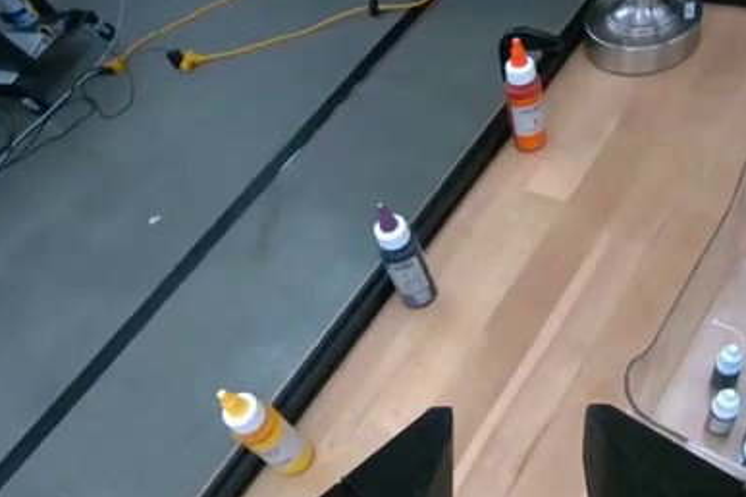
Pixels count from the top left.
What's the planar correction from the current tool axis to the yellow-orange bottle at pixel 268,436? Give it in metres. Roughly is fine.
It's 0.14 m to the left and 0.18 m down in the gripper's frame.
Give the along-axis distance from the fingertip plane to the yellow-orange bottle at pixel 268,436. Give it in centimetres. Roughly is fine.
It's 31 cm.
